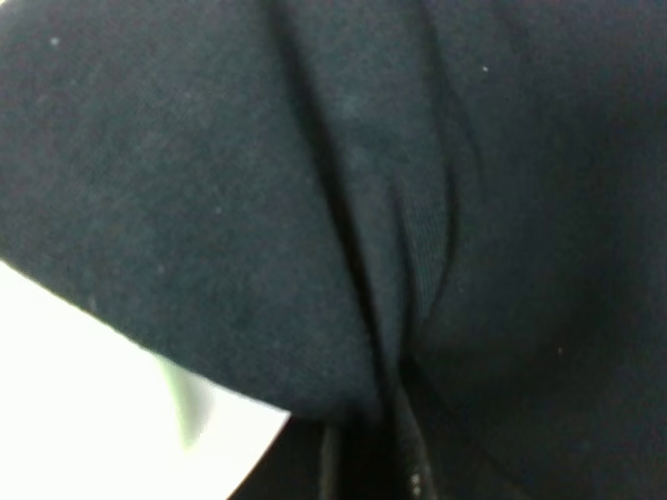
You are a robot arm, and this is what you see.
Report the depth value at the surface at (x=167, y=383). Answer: Approximately 16.8cm
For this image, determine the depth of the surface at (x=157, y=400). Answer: Approximately 16.9cm
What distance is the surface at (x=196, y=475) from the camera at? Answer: Approximately 17.4cm
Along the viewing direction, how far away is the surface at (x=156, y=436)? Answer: Approximately 17.1cm
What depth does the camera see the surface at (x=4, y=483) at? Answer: Approximately 17.0cm
